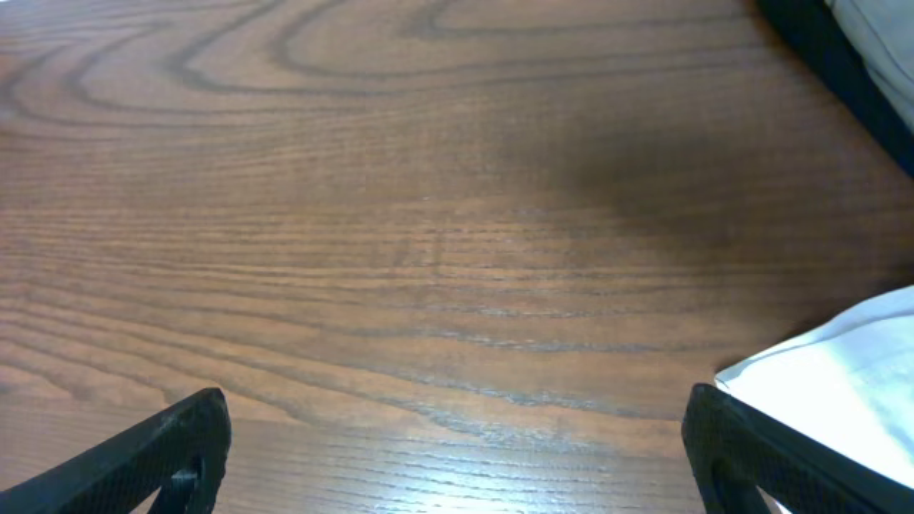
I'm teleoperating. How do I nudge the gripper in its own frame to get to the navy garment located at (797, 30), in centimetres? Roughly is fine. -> Right 17cm, up 8cm, forward 18cm
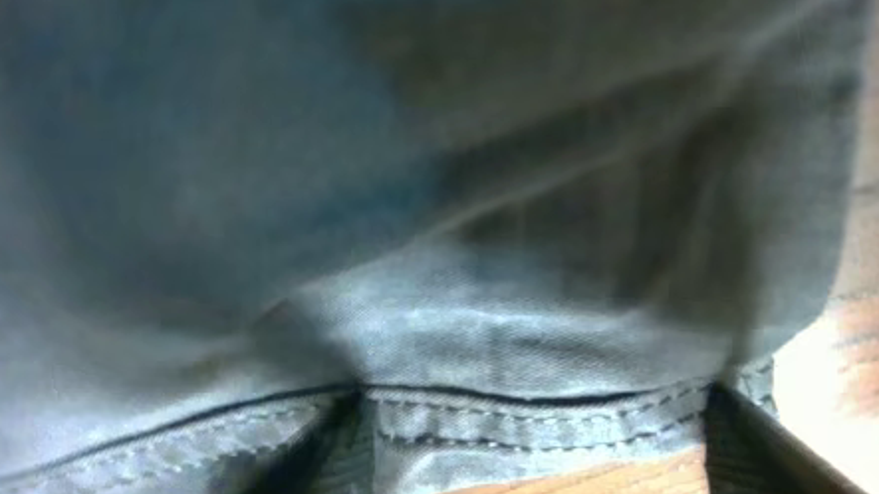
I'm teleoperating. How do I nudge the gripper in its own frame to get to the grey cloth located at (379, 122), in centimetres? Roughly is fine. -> Left 2cm, up 5cm, back 0cm
